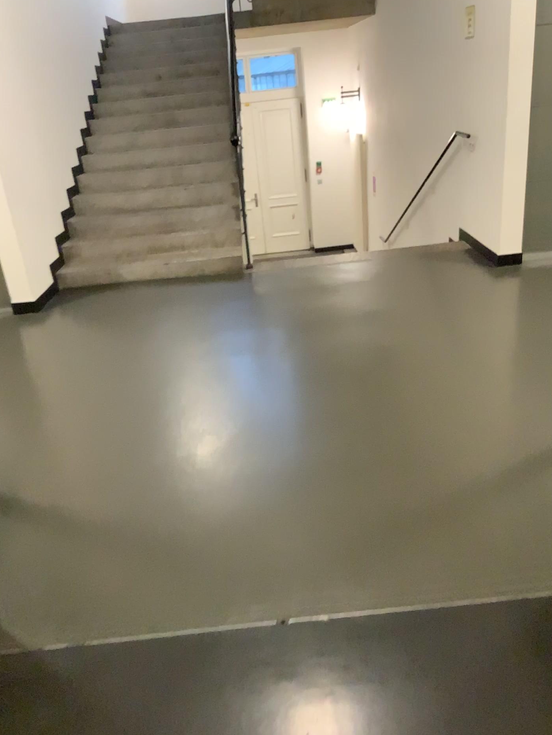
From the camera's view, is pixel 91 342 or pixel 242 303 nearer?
pixel 91 342

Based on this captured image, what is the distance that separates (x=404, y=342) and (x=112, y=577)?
216 centimetres

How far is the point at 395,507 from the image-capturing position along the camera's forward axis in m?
2.28

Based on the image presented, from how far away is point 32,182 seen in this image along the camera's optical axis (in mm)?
4704

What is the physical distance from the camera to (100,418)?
3104 millimetres

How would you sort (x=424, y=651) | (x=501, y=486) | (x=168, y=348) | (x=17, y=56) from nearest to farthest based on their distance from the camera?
(x=424, y=651)
(x=501, y=486)
(x=168, y=348)
(x=17, y=56)

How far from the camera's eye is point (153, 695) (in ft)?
5.41

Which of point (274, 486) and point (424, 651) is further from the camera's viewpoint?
point (274, 486)

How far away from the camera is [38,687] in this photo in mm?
1708

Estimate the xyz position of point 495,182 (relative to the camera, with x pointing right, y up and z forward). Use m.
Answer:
(1.63, 1.37, 4.65)

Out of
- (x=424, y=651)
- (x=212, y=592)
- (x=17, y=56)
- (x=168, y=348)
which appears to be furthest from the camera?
(x=17, y=56)

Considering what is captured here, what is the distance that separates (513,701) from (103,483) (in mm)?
1695

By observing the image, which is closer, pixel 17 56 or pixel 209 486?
pixel 209 486

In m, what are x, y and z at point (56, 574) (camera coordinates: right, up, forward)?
(-0.74, -0.70, 2.13)

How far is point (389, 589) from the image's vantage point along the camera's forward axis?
192cm

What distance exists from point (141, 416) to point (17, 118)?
2709 mm

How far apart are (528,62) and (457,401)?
8.73 feet

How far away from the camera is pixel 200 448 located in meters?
2.79

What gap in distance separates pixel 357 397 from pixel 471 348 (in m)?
0.81

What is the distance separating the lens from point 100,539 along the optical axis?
2271 mm

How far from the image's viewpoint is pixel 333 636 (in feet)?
5.85

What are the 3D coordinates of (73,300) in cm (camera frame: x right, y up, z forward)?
(-158, 52, 492)

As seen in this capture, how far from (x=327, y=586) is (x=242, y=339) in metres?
2.15
